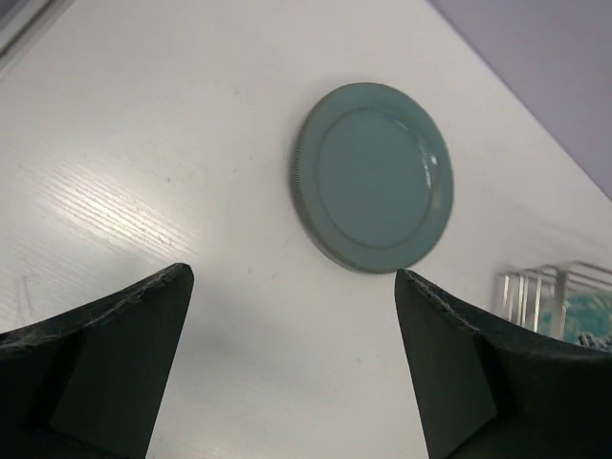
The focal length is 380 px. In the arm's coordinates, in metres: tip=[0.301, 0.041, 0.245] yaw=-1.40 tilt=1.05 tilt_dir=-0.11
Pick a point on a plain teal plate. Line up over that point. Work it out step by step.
Plain teal plate: pixel (373, 174)
Going straight down, the gripper lands at: (197, 273)
Gap right in the image ≈ 0.189 m
Gap up in the image ≈ 0.113 m
Image right, in the arm's axes = (cos(yaw), sin(yaw)) = (cos(-1.40), sin(-1.40)) = (0.170, -0.985)
Image up, in the arm's axes = (-sin(yaw), cos(yaw)) = (0.985, 0.170)
Move = gap right · image right + gap up · image up = 0.189 · (0.170, -0.985) + 0.113 · (0.985, 0.170) = (0.143, -0.167) m
Goal = tip + move = (0.301, 0.041) + (0.143, -0.167) = (0.444, -0.126) m
Length of the move = √(0.143² + (-0.167)²) = 0.220 m
Lined up before the move (within 0.02 m)? 0.220 ≥ 0.02, so no
